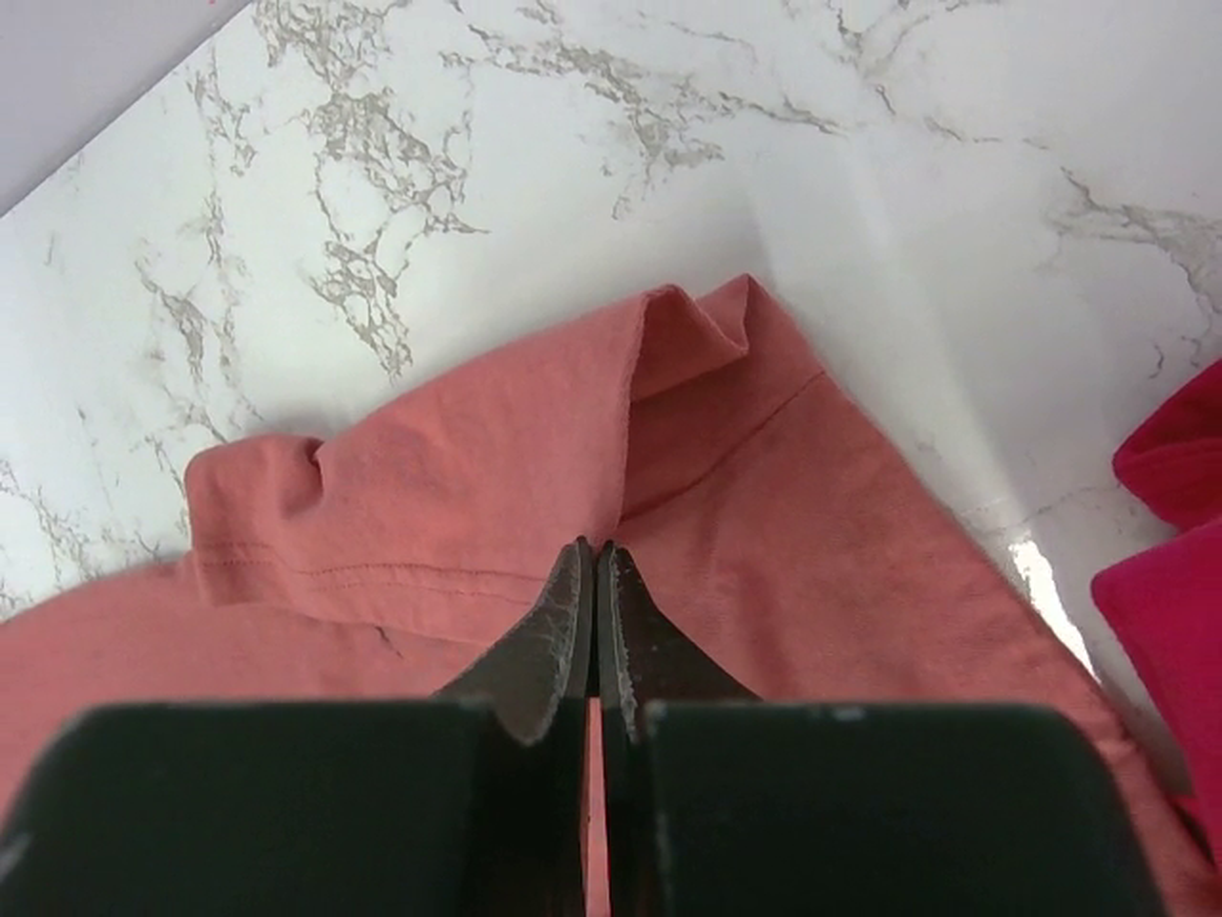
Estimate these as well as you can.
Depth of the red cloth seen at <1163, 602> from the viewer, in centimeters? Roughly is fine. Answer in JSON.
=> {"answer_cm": 11}
